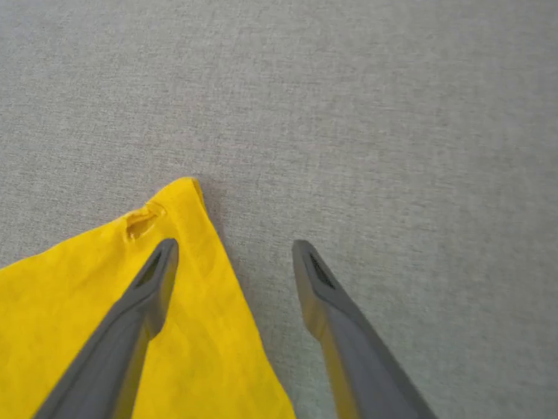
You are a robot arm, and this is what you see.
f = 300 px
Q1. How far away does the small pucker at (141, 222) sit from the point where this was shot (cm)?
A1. Around 14.3 centimeters

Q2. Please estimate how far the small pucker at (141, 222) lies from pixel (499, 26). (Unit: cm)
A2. Around 23.4 centimeters

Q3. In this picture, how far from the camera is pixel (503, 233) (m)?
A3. Around 0.144 meters

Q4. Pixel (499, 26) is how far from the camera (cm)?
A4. Around 18.6 centimeters

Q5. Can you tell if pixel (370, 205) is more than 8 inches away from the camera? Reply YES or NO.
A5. NO

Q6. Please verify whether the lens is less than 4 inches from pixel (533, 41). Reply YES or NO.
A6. NO

